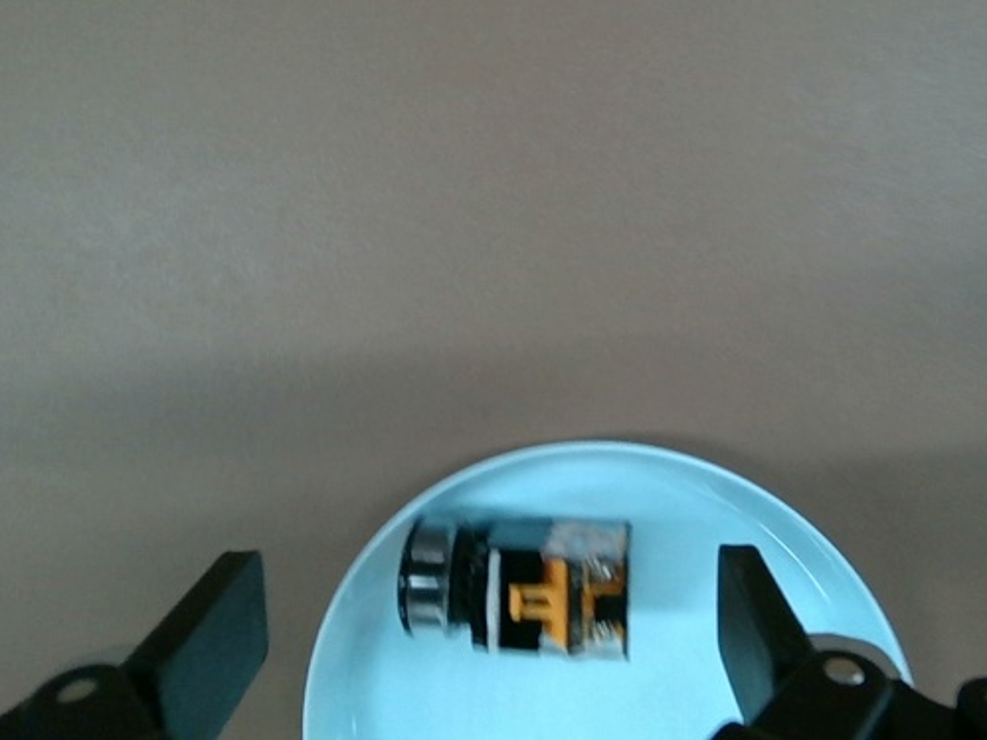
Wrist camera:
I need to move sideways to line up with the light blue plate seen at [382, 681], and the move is 4 centimeters left.
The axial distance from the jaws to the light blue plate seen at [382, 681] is 7 centimeters.
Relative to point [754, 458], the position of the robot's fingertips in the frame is lower.
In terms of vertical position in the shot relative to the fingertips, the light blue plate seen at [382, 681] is further down.
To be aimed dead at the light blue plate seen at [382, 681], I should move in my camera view down.
